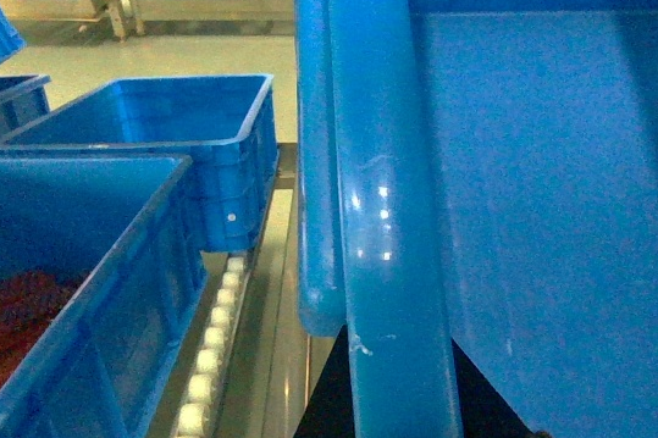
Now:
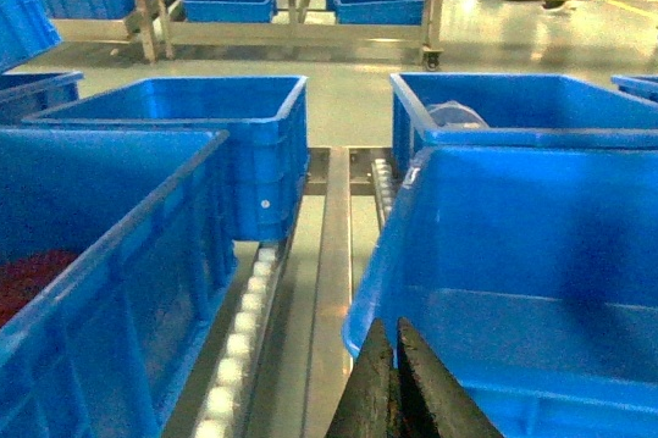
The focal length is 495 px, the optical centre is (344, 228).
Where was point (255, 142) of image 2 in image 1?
[218, 161]
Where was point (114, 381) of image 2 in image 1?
[90, 421]
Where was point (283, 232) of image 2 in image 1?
[251, 240]
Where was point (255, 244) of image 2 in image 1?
[224, 254]
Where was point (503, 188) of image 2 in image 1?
hidden
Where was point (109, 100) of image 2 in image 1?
[76, 111]
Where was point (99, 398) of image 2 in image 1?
out of view
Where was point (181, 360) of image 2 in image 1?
[154, 381]
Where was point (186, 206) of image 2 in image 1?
[150, 243]
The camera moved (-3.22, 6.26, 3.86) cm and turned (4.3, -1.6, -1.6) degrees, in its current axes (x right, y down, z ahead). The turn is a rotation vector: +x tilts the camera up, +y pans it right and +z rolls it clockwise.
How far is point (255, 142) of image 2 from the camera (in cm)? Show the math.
Match in image 1: (218, 161)
Lens distortion: small
Without the rotation = (218, 161) rotated by (-4.3, 1.6, 1.6) degrees = (235, 196)
Parallax in y = 196 − 142 = 54 px
Pixels from centre = 196 − 228 = -32 px
Depth = (focal length × move down − pixels from centre × move ahead) ÷ parallax = (495 × 6.26 − (-32) × 3.86) ÷ 54 = (3098.7 − (-123.52)) ÷ 54 = 3222.22 ÷ 54 = 59.7 cm
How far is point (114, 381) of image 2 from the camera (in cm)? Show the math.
Match in image 1: (90, 421)
Lens distortion: small
Without the rotation = (90, 421) rotated by (-4.3, 1.6, 1.6) degrees = (94, 455)
Parallax in y = 455 − 381 = 74 px
Pixels from centre = 455 − 228 = 227 px
Depth = (focal length × move down − pixels from centre × move ahead) ÷ parallax = (495 × 6.26 − 227 × 3.86) ÷ 74 = (3098.7 − 876.22) ÷ 74 = 2222.48 ÷ 74 = 30.0 cm
